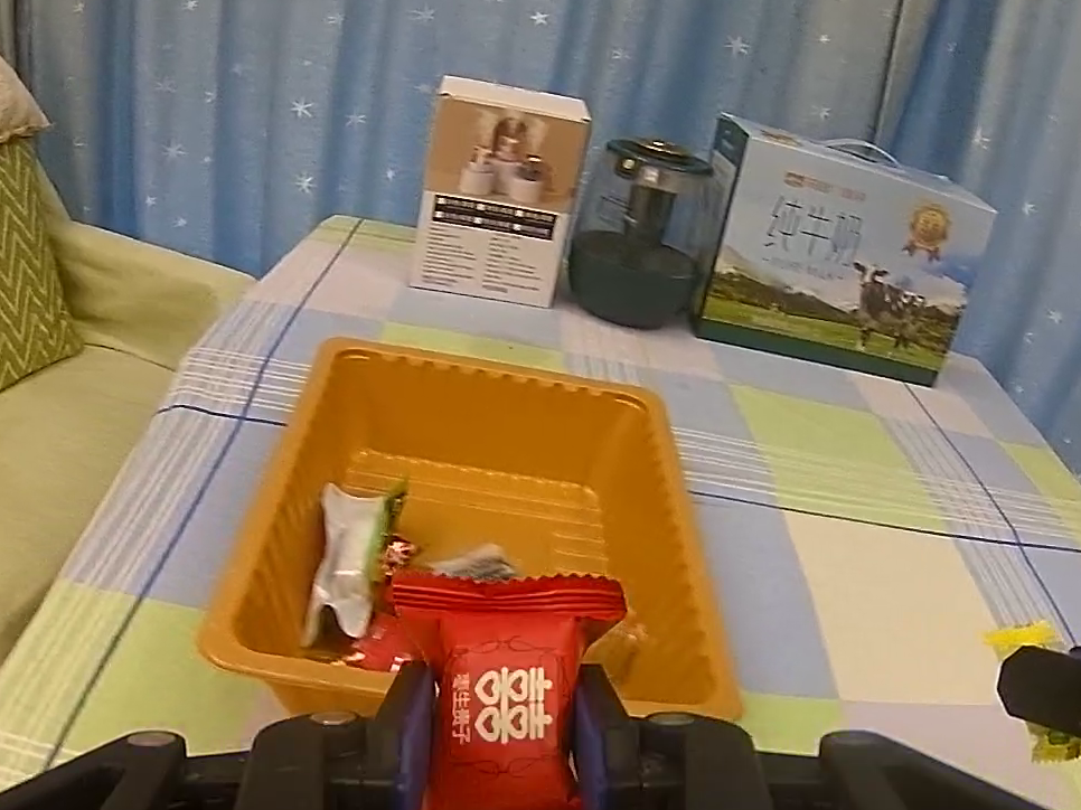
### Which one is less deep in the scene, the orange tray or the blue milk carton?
the orange tray

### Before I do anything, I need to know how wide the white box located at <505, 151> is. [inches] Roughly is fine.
My estimate is 5 inches.

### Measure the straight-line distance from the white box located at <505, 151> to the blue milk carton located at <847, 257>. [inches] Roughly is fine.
Straight line: 13 inches.

